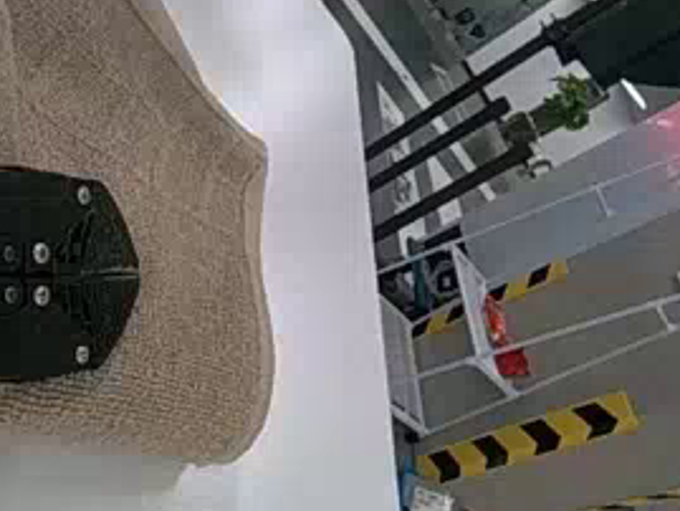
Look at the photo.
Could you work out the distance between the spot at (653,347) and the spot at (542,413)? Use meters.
Roughly 0.422m
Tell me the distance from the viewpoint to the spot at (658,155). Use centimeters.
Roughly 228.2cm
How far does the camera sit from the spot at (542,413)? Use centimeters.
Roughly 193.1cm
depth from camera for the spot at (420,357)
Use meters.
Roughly 2.404m
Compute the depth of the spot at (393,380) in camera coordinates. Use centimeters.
Roughly 212.0cm
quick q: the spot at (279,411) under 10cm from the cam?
No
